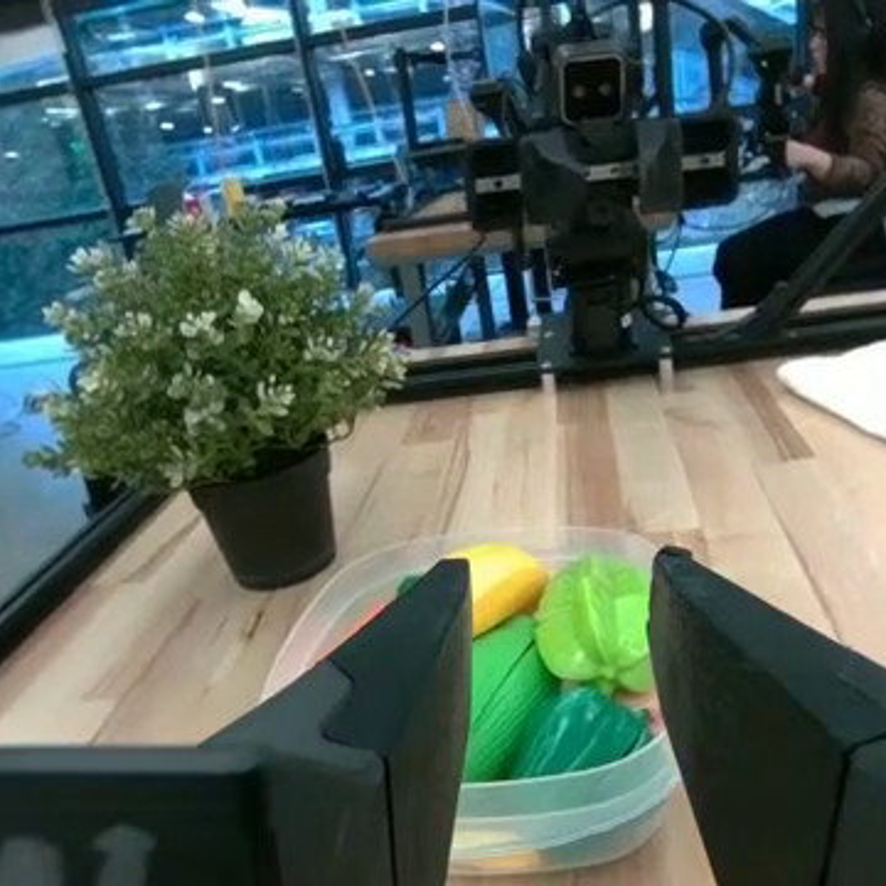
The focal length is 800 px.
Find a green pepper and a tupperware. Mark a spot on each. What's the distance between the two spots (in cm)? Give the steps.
Green pepper: pixel (584, 727), depth ≈ 26.9 cm
Tupperware: pixel (557, 823), depth ≈ 24.2 cm
Difference in the image plane ≈ 2.3 cm
Depth difference = 26.9 - 24.2 = 2.7 cm
Total distance = sqrt(difference in the image plane^2 + depth difference^2) = sqrt(2.3^2 + 2.7^2) = 3.5 cm
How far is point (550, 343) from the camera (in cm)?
78.4
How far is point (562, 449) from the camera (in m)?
0.609
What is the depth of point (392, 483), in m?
0.598
